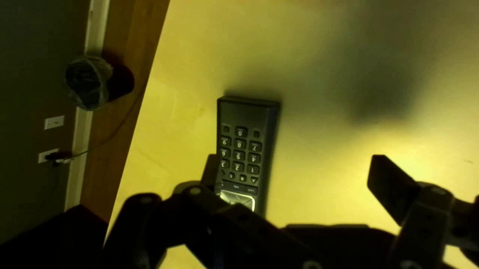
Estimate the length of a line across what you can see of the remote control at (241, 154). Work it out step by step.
Actual size ≈ 4.7 cm
Opposite edges: (216, 151), (271, 159)
Size in pixels = sqrt((271 - 216)^2 + (159 - 151)^2) = 56 px
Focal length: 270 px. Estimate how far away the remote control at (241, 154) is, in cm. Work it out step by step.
Depth = focal length * actual size / size in pixels = 270 * 4.7 / 56 = 22.7 cm
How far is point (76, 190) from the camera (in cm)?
207.8
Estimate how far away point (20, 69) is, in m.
1.354
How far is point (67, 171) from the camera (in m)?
1.891
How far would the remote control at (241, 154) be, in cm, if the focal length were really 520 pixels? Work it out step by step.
Depth = focal length * actual size / size in pixels = 520 * 4.7 / 56 = 43.6 cm
